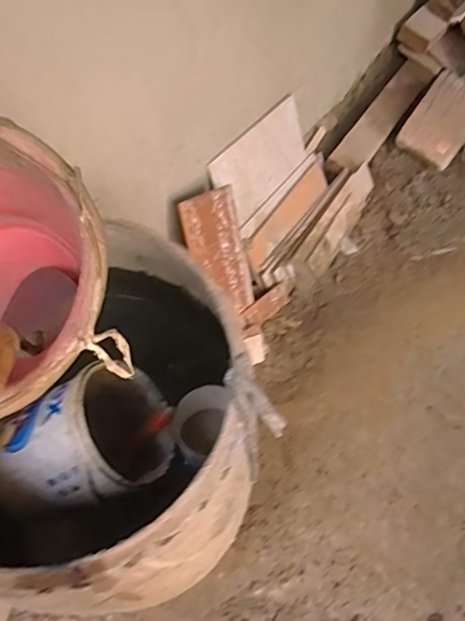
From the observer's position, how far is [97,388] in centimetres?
79.7

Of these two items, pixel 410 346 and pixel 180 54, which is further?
pixel 410 346

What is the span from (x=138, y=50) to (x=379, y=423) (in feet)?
3.402

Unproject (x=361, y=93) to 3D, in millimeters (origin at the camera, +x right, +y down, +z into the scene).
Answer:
(519, -866, 2178)

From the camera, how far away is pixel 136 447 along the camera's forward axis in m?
0.777

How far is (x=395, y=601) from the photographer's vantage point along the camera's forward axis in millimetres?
1239

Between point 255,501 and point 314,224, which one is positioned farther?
point 314,224

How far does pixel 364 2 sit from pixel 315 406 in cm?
134.4

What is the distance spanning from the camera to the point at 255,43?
4.209ft

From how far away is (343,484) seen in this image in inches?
52.17

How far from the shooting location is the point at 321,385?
143.1 centimetres

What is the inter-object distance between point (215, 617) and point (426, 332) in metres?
0.934

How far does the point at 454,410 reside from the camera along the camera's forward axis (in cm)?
148.1

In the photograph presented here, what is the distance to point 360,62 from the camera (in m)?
2.066

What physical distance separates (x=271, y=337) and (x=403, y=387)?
0.395 metres

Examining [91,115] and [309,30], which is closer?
[91,115]

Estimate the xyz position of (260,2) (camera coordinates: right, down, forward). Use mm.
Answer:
(63, -688, 1239)

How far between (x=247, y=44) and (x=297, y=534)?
1.148m

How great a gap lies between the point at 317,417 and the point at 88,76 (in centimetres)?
92.6

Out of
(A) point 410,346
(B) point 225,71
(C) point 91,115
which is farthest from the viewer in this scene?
(A) point 410,346

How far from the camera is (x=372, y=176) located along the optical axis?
1.929m

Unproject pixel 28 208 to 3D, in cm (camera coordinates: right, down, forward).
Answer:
(-20.0, -9.9, 54.2)

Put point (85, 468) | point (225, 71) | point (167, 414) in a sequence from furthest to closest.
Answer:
point (225, 71) → point (167, 414) → point (85, 468)
